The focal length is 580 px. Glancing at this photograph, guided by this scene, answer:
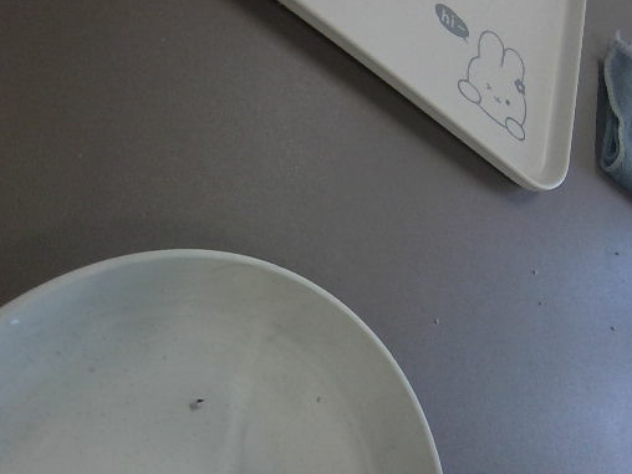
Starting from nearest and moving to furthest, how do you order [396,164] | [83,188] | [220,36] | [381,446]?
[83,188] → [381,446] → [220,36] → [396,164]

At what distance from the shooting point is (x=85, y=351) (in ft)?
0.621

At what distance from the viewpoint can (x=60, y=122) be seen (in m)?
0.209

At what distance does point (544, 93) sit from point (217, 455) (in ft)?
1.018

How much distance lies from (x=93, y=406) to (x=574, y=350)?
0.898 ft

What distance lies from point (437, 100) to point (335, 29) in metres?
0.077

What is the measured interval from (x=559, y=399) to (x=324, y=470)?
0.165 metres

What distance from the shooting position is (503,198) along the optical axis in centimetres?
33.9

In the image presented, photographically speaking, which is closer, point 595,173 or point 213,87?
point 213,87

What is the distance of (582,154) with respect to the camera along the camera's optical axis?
398 mm

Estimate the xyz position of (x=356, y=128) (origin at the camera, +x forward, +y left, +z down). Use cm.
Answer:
(28.8, -2.0, -5.4)

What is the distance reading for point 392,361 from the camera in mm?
230

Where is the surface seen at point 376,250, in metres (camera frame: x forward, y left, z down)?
(0.277, -0.029, 0.007)

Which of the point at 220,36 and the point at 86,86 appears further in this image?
the point at 220,36

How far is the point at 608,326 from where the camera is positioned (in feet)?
1.208

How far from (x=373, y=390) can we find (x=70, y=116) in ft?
0.513

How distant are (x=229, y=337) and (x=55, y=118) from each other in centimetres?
10.1

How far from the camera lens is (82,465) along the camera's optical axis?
0.184 m

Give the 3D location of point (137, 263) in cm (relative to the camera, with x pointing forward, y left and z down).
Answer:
(18.3, 5.6, 0.8)

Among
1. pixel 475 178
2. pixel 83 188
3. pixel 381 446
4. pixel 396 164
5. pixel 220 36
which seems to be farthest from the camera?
pixel 475 178

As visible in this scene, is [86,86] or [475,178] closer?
[86,86]

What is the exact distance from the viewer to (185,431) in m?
0.204

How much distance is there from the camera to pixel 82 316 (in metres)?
0.184
